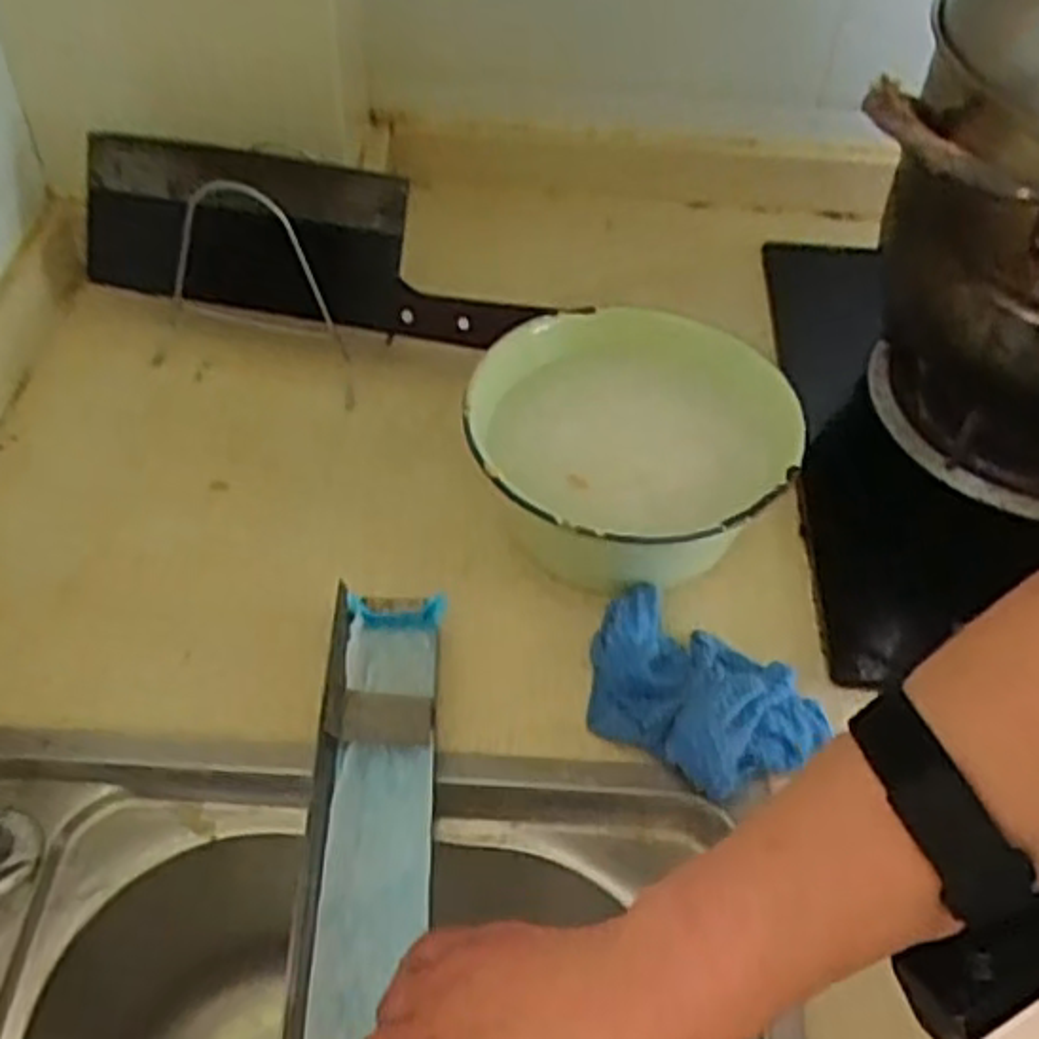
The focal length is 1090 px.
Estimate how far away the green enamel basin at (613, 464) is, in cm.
62.5
